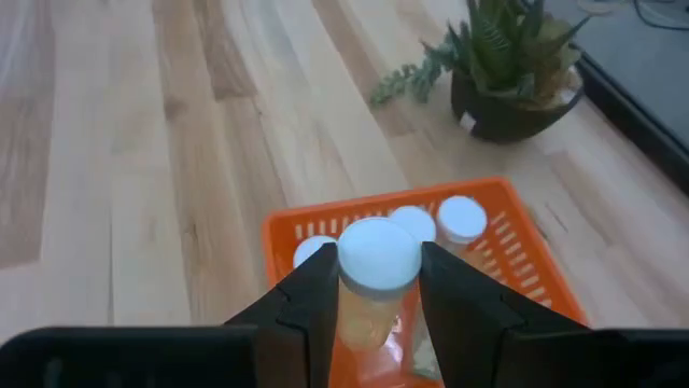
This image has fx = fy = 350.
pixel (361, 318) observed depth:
12 centimetres
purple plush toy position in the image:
purple plush toy not found
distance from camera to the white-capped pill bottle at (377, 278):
10 centimetres
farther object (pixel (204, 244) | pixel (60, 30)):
pixel (60, 30)
